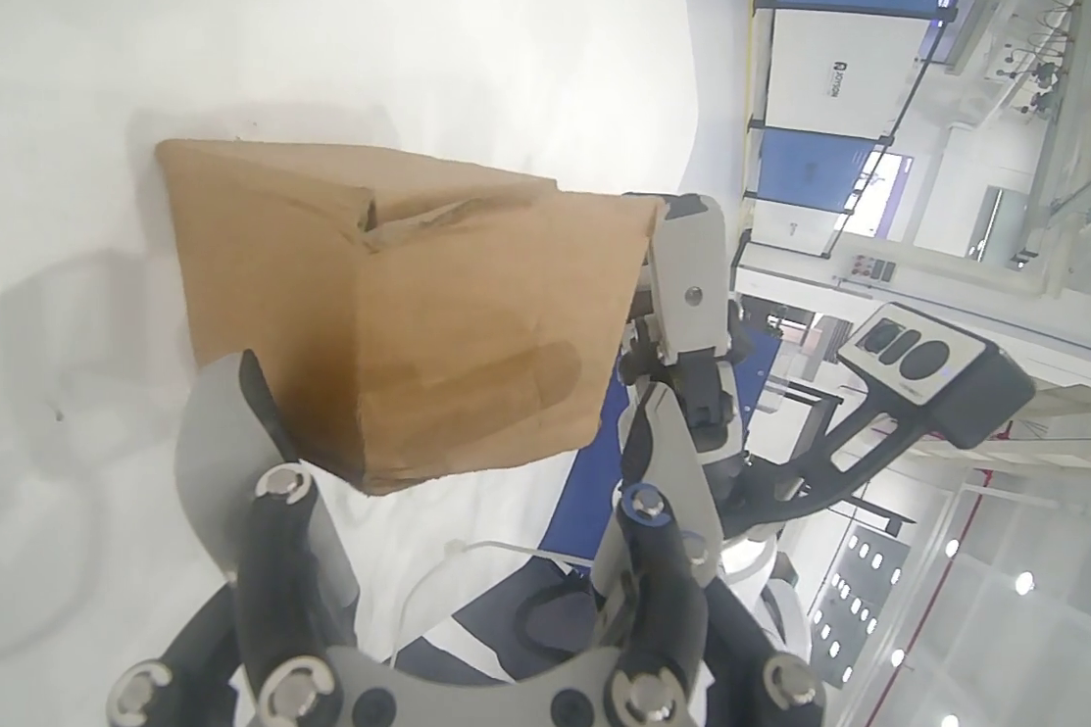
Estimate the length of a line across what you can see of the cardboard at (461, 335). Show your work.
Physical size ≈ 12.6 cm
Endpoints: (185, 285), (613, 363)
Apparent size = √((613 - 185)² + (363 - 285)²) = 435 px
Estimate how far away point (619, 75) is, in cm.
34.9
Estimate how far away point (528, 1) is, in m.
0.234
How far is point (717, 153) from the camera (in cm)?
345.5
